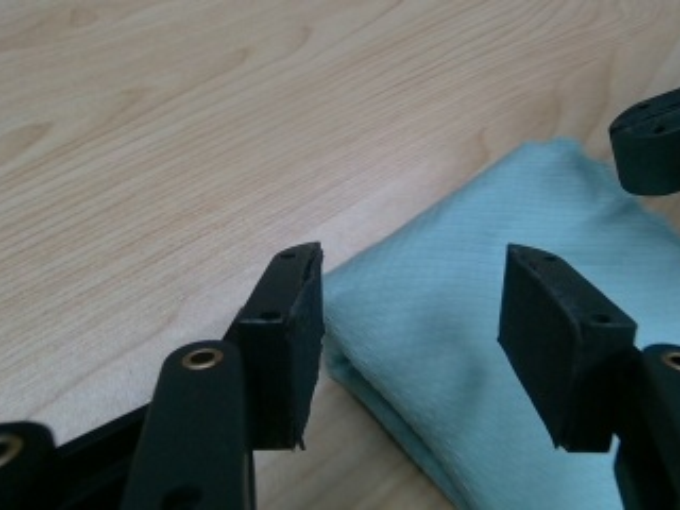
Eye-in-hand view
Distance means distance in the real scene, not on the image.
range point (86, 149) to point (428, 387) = 140 mm
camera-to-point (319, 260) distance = 97 mm
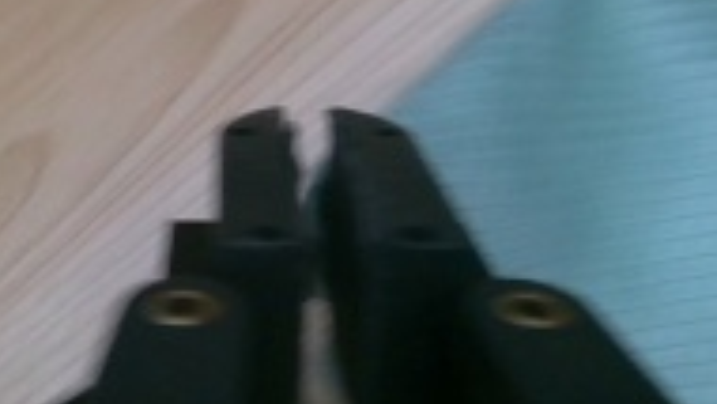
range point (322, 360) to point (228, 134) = 39 mm
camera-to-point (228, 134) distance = 104 mm
